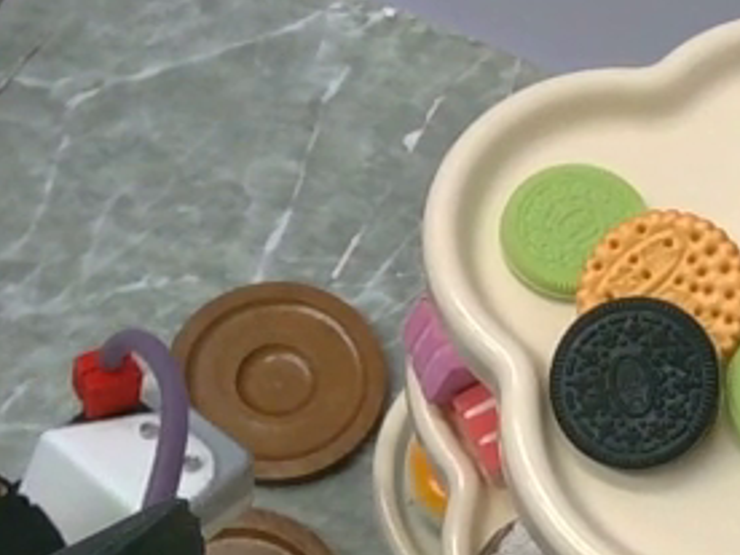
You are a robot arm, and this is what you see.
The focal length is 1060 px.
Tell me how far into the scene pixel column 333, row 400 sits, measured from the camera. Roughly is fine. 0.54 meters
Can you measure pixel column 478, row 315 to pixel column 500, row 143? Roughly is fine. 0.06 meters
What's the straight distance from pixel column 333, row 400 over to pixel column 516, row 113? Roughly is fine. 0.24 meters
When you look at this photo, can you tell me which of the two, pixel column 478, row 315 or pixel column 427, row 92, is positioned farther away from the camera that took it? Pixel column 427, row 92
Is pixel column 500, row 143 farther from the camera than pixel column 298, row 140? No
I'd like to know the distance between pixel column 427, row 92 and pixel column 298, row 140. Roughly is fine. 0.09 meters
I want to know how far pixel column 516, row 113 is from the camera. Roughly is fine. 0.33 meters
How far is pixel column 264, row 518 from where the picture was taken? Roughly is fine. 0.50 meters
